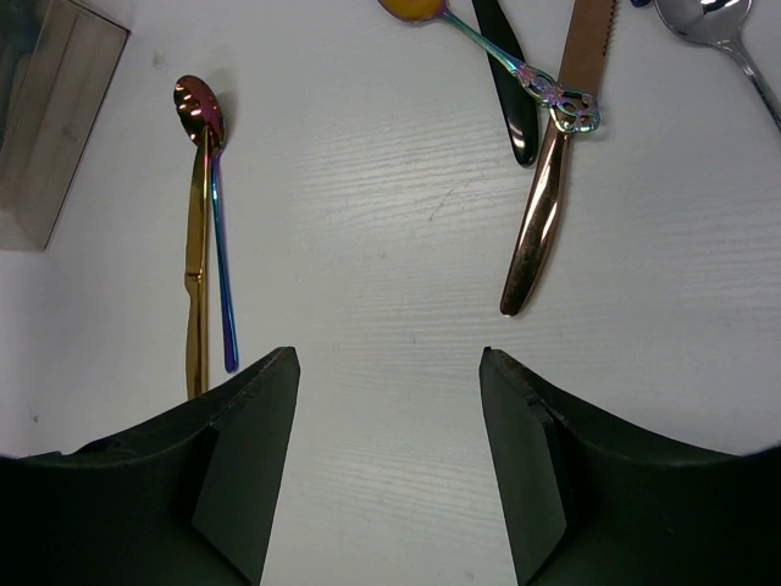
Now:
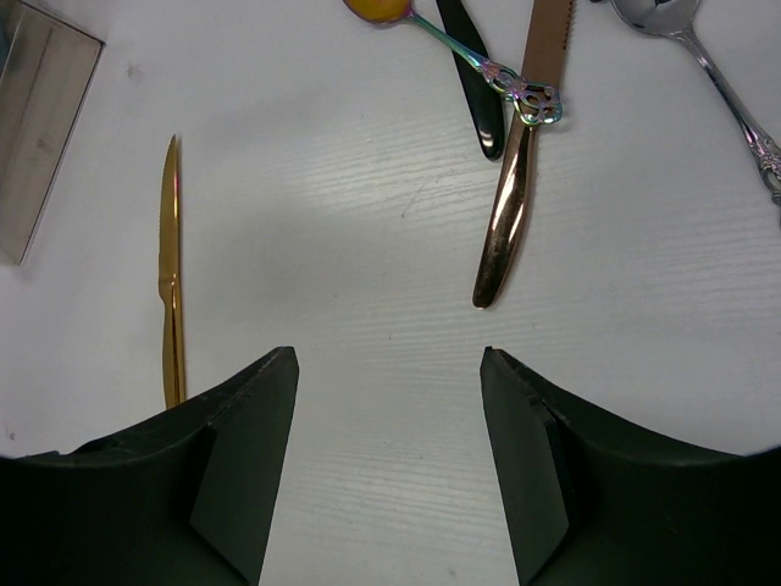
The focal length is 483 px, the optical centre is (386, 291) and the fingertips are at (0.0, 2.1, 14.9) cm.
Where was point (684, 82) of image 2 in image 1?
[727, 94]
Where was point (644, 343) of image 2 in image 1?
[674, 358]
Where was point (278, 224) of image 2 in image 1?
[304, 222]
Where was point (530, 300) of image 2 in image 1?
[558, 310]
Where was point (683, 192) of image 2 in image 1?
[721, 207]
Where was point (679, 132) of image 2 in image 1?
[719, 145]
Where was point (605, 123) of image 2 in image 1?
[643, 133]
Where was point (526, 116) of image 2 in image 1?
[562, 123]
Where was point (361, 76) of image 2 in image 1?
[392, 75]
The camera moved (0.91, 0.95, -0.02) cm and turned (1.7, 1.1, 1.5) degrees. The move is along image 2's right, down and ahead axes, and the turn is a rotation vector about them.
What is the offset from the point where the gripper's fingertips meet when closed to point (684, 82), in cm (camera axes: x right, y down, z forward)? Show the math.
Match in image 1: (727, 94)
Lens distortion: small
Without the rotation = (727, 94) rotated by (-1.7, -1.1, -1.5) degrees = (705, 104)
Parallax in y = 104 - 82 = 22 px
Pixels from centre = 104 - 291 = -187 px
Depth = (focal length * move down - pixels from centre * move ahead) / parallax = (483 * 0.95 - (-187) * (-0.02)) / 22 = (458.85 - 3.74) / 22 = 455.11 / 22 = 20.7 cm
Right of the camera ≈ 13.0 cm
Down from the camera ≈ -9.1 cm
Offset = (right, down, depth) - fingertips = (13.0, -9.1, 20.7) - (0.0, 2.1, 14.9) = (13.0, -11.2, 5.8) cm
Would the fingertips close on that exact spot? no
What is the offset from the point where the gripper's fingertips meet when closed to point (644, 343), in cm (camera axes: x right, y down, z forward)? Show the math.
Match in image 1: (674, 358)
Lens distortion: small
Without the rotation = (674, 358) rotated by (-1.7, -1.1, -1.5) degrees = (665, 364)
Parallax in x = 665 - 644 = 21 px
Pixels from centre = 665 - 386 = 279 px
Depth = (focal length * move right - pixels from centre * move ahead) / parallax = (483 * 0.91 - 279 * (-0.02)) / 21 = (439.53 - (-5.58)) / 21 = 445.11 / 21 = 21.2 cm
Right of the camera ≈ 11.5 cm
Down from the camera ≈ 2.3 cm
Offset = (right, down, depth) - fingertips = (11.5, 2.3, 21.2) - (0.0, 2.1, 14.9) = (11.5, 0.2, 6.3) cm
Would the fingertips close on that exact spot? no
